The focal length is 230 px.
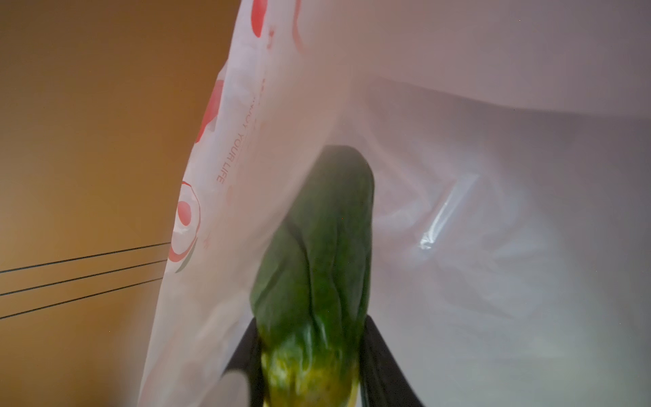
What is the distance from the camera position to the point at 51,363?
400 millimetres

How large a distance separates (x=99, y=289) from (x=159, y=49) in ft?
1.304

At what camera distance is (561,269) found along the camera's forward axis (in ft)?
0.451

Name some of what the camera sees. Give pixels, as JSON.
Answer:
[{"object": "green-orange papaya", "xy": [317, 253]}]

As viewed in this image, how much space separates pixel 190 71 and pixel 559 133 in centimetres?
46.4

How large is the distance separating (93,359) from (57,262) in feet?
0.689

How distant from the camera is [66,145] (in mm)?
324

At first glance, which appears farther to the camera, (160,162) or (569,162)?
(160,162)

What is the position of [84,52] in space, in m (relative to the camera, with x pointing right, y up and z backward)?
(-0.316, 0.184, -0.307)

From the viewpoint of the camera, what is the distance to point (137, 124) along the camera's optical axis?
363mm

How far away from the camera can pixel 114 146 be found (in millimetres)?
355

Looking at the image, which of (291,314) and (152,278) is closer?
(291,314)

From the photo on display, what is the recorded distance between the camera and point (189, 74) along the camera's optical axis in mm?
383

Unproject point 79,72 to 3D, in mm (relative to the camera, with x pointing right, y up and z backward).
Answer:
(-325, 161, -310)

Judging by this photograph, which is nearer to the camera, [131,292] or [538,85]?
[538,85]

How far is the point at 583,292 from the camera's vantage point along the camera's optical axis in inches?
5.17

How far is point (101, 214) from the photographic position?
0.372 m

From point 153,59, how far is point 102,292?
38.7cm
